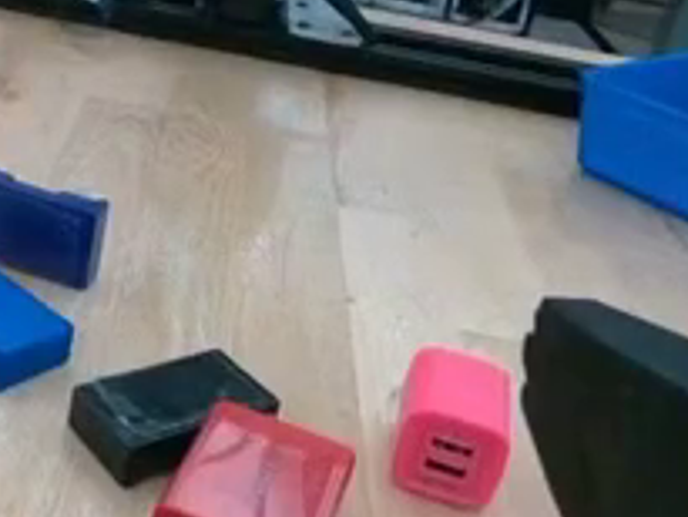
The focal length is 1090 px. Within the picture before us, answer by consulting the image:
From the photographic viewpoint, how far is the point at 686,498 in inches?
3.55

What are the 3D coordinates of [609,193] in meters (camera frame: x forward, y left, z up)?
(0.658, -0.143, 0.039)

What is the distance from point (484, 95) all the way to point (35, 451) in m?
0.489

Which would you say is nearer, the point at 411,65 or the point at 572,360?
the point at 572,360

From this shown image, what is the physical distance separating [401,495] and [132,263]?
15.4cm

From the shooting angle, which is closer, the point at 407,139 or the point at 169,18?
the point at 407,139

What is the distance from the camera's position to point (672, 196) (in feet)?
2.123

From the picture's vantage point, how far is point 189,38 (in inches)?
28.47

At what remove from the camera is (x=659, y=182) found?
0.649 m

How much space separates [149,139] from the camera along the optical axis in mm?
574

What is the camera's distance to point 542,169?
0.667m

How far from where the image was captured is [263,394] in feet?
1.216

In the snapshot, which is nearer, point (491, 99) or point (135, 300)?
point (135, 300)

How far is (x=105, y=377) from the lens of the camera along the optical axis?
1.156 feet

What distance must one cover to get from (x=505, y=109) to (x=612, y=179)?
0.366 ft

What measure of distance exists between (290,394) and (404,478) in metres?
0.054

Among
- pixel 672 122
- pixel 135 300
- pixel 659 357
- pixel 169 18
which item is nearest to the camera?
pixel 659 357

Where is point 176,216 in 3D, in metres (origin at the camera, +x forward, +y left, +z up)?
(0.504, 0.079, 0.019)

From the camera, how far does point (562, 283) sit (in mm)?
539

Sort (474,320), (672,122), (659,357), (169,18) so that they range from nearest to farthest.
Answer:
(659,357) < (474,320) < (672,122) < (169,18)

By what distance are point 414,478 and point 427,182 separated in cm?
26.1

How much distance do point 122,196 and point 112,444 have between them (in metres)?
0.196

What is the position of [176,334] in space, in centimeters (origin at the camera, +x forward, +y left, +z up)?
(41.7, 6.5, -2.9)
